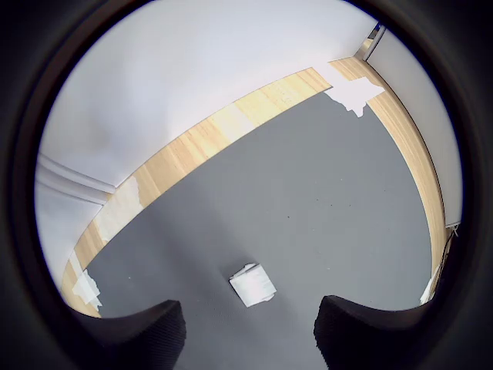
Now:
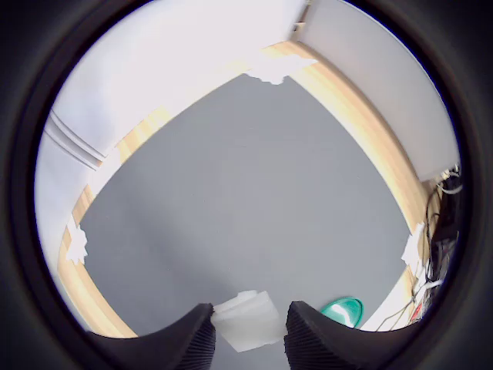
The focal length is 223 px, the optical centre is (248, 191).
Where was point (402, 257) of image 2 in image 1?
[420, 298]
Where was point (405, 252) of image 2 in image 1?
[423, 294]
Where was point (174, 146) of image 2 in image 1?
[233, 193]
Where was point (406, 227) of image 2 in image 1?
[429, 272]
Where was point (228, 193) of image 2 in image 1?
[306, 265]
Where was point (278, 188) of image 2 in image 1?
[357, 255]
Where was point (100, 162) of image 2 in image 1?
[109, 195]
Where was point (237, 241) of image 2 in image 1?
[307, 313]
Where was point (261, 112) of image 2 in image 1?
[347, 155]
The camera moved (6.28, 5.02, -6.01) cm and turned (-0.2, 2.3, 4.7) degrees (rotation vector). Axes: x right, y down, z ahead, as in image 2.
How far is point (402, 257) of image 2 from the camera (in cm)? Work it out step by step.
Match in image 1: (420, 298)
Lens distortion: too large to triangulate
Estimated depth ≈ 22.1 cm
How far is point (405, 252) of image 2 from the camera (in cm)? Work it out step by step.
Match in image 1: (423, 294)
Lens distortion: too large to triangulate
Estimated depth ≈ 22.3 cm
